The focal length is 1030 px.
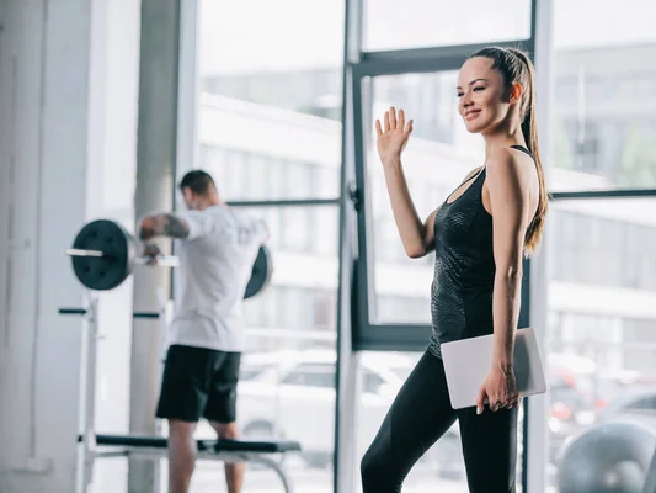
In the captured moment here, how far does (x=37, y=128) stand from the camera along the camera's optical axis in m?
4.60

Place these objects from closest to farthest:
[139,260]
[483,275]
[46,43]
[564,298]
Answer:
1. [483,275]
2. [139,260]
3. [46,43]
4. [564,298]

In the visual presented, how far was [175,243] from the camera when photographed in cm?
473

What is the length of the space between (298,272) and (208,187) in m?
0.98

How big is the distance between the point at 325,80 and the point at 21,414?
1.98 meters

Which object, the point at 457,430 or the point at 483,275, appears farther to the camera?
the point at 457,430

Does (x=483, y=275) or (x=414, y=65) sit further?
(x=414, y=65)

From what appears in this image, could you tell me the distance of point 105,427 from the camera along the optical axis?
176 inches

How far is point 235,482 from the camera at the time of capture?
3.98 meters

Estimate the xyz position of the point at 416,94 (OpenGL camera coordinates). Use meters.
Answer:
(0.37, 0.63, -4.27)

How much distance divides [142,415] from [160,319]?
21.4 inches

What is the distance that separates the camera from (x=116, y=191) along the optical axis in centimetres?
458

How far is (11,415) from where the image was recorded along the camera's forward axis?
4548 mm

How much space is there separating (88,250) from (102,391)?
92 centimetres

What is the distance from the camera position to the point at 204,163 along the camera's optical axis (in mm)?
4733

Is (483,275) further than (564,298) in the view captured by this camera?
No

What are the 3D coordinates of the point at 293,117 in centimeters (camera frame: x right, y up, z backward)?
(-15, 57, -455)

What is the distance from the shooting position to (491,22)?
409 cm

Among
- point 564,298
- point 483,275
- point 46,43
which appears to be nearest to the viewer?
point 483,275

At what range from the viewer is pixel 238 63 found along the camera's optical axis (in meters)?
4.68

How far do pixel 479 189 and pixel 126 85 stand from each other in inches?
118

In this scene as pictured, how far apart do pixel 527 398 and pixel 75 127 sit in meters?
2.25

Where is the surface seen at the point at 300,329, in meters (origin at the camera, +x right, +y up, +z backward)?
(-0.13, -0.38, -4.76)
